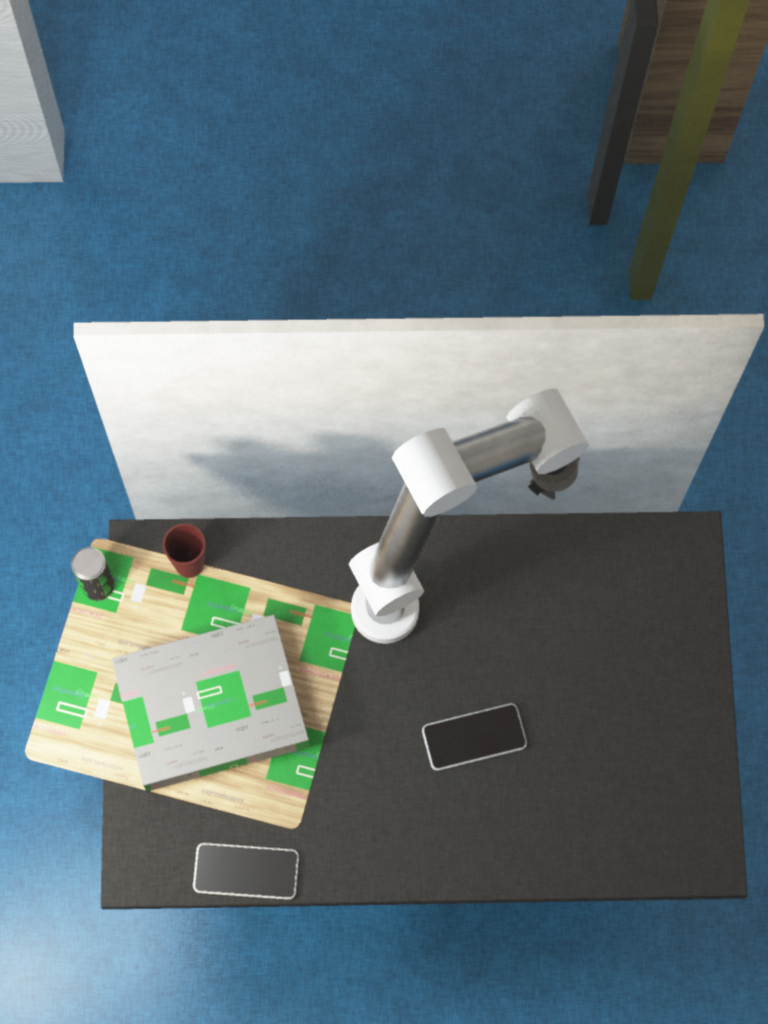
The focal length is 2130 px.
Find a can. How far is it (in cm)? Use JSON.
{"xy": [92, 573], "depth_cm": 329.0}
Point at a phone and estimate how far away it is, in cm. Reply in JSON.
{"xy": [474, 737], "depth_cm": 334.7}
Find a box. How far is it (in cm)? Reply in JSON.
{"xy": [210, 703], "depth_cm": 330.8}
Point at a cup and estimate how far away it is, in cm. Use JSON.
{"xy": [185, 549], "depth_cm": 342.7}
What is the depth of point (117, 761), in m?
3.337
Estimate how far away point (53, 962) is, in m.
3.891
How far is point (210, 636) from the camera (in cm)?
334.0
